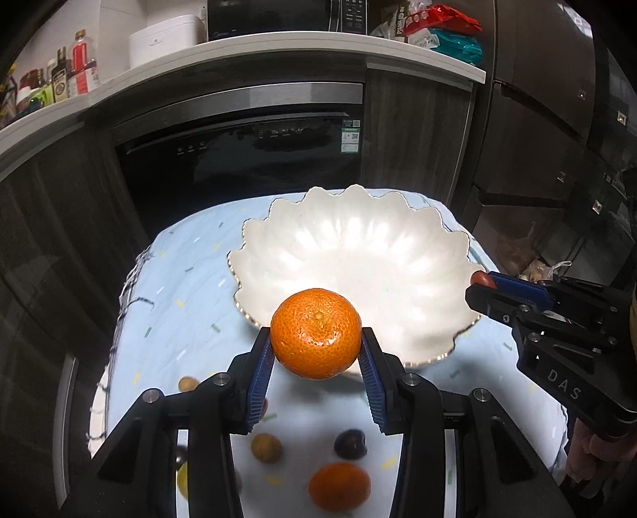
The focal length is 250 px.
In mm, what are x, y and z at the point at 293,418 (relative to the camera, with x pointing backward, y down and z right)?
(-193, 131, -20)

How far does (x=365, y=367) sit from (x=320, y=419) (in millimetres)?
132

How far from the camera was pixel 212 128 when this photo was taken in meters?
0.42

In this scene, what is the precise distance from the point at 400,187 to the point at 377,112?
22.3 centimetres

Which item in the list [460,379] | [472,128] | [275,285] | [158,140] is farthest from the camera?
[472,128]

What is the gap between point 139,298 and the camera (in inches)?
10.78

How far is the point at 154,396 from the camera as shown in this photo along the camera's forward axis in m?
0.06

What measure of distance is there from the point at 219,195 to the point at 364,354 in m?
0.55

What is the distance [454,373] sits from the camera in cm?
21.3

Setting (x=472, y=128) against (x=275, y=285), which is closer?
(x=275, y=285)

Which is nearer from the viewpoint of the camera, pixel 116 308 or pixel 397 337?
pixel 397 337

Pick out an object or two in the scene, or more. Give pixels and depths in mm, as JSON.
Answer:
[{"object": "dark plum", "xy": [350, 444], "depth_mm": 159}, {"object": "red fruit", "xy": [482, 277], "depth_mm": 135}, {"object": "round orange", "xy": [316, 332], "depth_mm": 99}, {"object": "light blue cloth", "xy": [179, 287], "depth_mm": 298}, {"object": "small brown fruit", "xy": [266, 448], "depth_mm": 156}, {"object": "white scalloped bowl", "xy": [398, 255], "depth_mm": 330}]

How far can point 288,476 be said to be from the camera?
15.2cm

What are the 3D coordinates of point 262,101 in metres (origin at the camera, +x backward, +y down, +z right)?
(-0.402, -0.345, -0.106)

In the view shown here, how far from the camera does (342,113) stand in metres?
0.45

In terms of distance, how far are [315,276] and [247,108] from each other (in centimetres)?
37.7

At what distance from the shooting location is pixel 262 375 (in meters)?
0.09

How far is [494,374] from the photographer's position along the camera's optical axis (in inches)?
8.01
